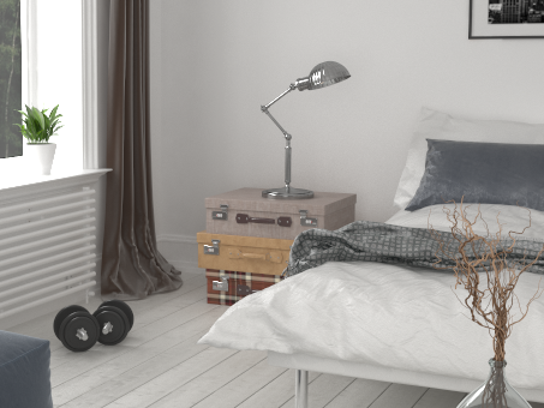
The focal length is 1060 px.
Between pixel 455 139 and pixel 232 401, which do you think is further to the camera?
pixel 455 139

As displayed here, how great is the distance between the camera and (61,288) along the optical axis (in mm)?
5385

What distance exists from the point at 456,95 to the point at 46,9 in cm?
221

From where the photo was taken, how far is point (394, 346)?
3.43 metres

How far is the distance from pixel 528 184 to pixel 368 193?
3.83 feet

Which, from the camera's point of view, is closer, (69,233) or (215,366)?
(215,366)

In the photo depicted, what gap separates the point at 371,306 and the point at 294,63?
106 inches

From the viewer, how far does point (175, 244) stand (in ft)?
20.8

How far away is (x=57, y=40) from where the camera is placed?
554cm

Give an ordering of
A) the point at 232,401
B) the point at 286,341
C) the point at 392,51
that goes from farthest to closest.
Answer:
the point at 392,51 → the point at 232,401 → the point at 286,341

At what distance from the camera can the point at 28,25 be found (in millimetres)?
5543

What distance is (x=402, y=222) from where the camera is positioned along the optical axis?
487 centimetres

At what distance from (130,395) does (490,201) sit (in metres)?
1.94

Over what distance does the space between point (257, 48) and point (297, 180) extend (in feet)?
2.56

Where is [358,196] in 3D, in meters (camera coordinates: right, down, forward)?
(0.47, -0.04, 5.90)

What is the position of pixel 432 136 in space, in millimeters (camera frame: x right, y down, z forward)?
(805, -343, 5426)

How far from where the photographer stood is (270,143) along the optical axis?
6.05 meters

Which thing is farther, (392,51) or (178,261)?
(178,261)

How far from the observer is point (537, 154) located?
198 inches

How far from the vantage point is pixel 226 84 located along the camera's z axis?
6112 millimetres

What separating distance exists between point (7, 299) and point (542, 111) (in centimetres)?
281

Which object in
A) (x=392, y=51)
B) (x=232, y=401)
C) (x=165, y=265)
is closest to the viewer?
(x=232, y=401)

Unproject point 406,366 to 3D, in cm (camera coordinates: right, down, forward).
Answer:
(42, 51, 343)
